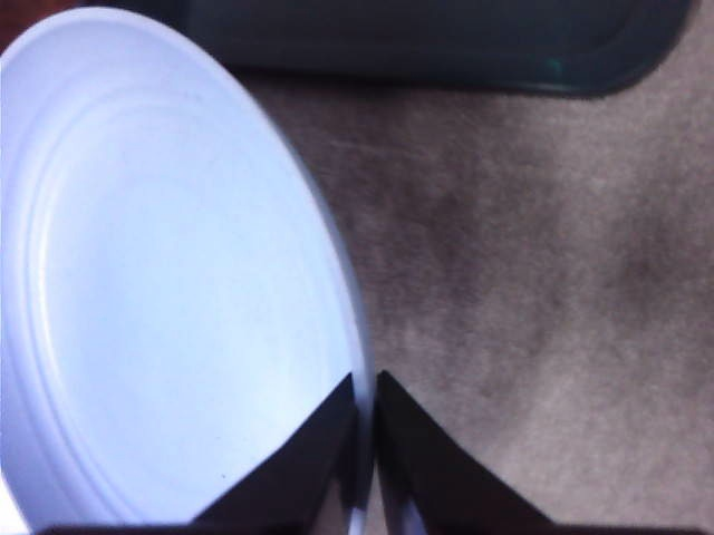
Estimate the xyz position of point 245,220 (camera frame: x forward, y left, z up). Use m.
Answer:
(0.146, 0.035, 0.013)

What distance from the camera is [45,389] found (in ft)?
0.684

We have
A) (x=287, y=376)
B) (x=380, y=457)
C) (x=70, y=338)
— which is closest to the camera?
(x=380, y=457)

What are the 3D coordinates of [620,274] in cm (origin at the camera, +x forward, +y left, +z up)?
(15.2, -7.6, -0.3)

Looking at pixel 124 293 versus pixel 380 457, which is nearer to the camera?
pixel 380 457

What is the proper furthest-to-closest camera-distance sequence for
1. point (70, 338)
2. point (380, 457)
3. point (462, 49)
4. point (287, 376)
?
point (70, 338)
point (462, 49)
point (287, 376)
point (380, 457)

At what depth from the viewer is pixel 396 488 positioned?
86 mm

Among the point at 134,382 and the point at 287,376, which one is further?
the point at 134,382

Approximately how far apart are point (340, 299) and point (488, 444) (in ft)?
0.326

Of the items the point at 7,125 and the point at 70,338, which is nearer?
the point at 7,125

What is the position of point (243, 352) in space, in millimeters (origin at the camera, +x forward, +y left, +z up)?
(157, 38, -27)

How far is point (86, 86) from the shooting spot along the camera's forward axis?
0.512 feet

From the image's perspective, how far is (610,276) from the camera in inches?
6.03

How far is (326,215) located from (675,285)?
108mm

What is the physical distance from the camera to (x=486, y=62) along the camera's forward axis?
167 mm

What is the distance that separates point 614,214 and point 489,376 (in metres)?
0.065

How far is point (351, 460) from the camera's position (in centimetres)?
9.2

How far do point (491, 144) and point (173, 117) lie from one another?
0.331 feet

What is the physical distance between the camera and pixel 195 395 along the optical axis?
0.171 m

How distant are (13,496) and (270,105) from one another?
18.3 centimetres

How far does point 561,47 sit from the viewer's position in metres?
0.156

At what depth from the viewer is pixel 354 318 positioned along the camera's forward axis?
0.330 ft

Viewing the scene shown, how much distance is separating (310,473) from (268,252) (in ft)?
0.256
